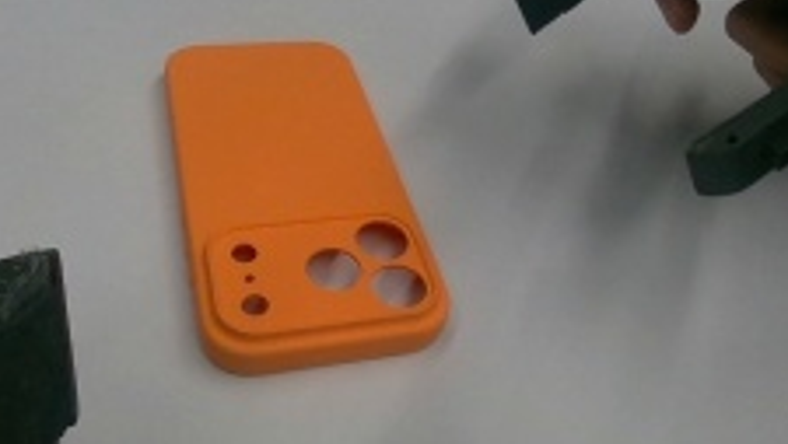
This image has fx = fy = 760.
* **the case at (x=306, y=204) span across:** 7.5 centimetres
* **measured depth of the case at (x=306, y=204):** 25.1 centimetres
